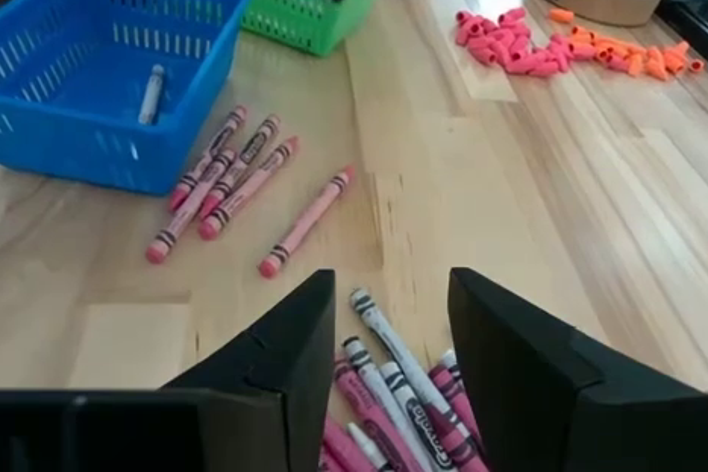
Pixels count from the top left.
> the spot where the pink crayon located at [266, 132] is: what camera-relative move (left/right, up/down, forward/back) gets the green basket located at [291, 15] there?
0.8 centimetres to the left; 9.3 centimetres down; 5.9 centimetres back.
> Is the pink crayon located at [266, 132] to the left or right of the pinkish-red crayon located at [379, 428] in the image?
Left.
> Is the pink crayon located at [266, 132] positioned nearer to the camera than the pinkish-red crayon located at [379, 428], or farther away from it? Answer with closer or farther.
Farther.
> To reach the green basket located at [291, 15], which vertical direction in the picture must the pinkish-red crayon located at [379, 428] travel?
Up.
